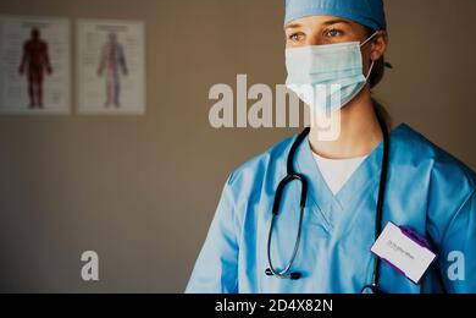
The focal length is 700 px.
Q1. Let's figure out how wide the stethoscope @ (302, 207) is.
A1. It's about 17.8 cm across.

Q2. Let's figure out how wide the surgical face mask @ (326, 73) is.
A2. It's about 14.7 cm across.

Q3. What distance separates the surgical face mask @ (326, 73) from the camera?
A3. About 116.7 cm.

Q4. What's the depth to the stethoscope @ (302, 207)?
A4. Roughly 115.0 cm from the viewpoint.

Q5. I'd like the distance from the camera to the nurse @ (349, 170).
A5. The nurse @ (349, 170) sits about 118.2 cm away.

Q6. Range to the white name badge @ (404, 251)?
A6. It's roughly 109.3 cm from the lens.

